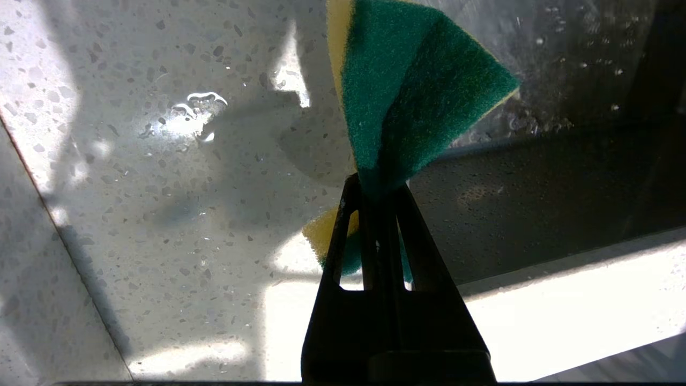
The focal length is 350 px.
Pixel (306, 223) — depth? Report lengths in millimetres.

roughly 168 millimetres

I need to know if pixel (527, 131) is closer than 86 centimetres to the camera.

yes

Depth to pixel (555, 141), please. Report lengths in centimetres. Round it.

roughly 42 centimetres

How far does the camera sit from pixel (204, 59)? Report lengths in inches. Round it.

roughly 5 inches

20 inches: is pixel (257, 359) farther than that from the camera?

no

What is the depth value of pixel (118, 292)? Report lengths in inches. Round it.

roughly 6 inches

